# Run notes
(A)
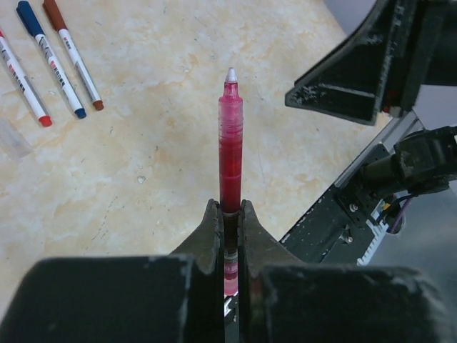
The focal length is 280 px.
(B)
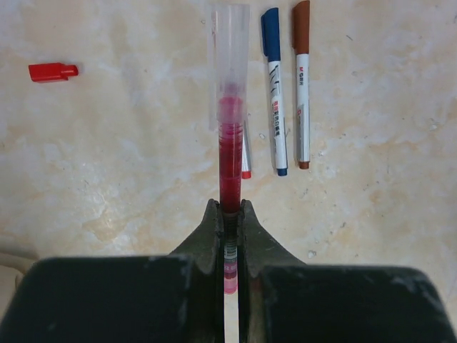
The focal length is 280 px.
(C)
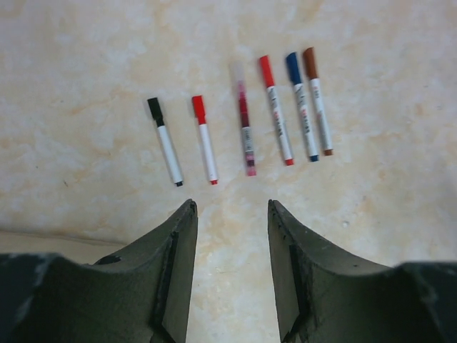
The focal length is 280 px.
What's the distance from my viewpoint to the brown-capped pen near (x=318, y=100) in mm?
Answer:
353 millimeters
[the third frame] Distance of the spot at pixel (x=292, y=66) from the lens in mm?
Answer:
351 millimeters
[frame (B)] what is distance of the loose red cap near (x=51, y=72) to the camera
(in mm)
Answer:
219 millimeters
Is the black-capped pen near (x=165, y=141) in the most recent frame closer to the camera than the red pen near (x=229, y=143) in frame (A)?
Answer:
no
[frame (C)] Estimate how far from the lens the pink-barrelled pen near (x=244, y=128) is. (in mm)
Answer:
333 millimeters
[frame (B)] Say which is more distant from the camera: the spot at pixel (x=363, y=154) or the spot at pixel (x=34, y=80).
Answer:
the spot at pixel (x=363, y=154)
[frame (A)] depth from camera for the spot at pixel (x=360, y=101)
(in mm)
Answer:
221 millimeters
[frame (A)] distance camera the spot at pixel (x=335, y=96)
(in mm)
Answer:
231 millimeters
